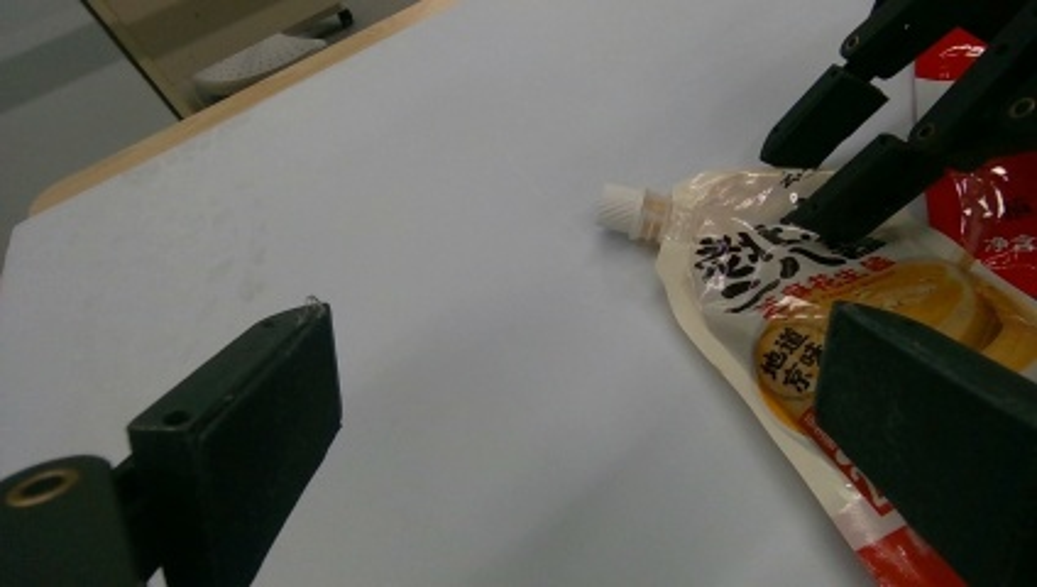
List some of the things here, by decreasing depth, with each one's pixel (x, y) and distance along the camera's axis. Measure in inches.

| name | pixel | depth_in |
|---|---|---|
| sauce pouch with cap | [754, 292] | 7.0 |
| red plastic package | [991, 211] | 6.8 |

